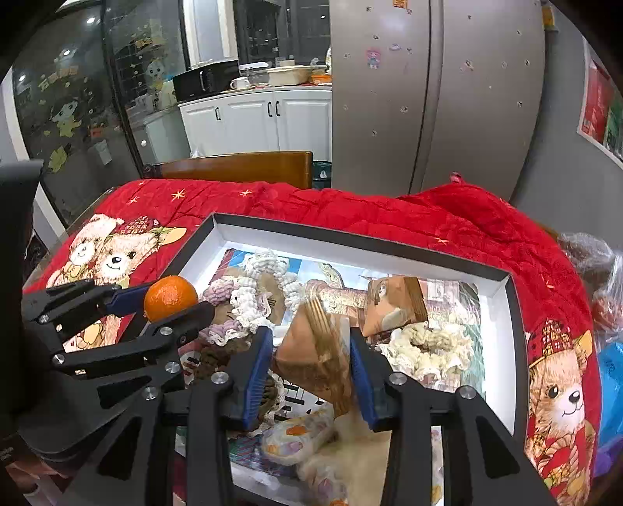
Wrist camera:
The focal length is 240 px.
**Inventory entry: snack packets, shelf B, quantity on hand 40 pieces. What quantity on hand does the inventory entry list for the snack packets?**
The entry lists 40 pieces on hand.

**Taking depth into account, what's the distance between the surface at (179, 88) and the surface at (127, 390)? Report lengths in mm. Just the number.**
2100

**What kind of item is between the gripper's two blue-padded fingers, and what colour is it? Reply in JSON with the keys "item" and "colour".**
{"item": "packet", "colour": "brown"}

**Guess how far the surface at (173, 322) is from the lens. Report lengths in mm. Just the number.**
116

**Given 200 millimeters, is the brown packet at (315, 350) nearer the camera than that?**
yes

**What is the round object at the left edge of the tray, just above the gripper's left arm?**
An orange

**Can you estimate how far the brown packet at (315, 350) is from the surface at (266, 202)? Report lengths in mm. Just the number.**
242

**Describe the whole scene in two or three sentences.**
A black gripper with blue finger pads reaches over a white tray with a dark rim, which holds brown packets, braided rope and other small items. The tray sits on a red cloth decorated with cartoon bears, with a piece of fruit at its left edge. Behind it are a wooden chair, white kitchen cabinets and a large grey fridge.

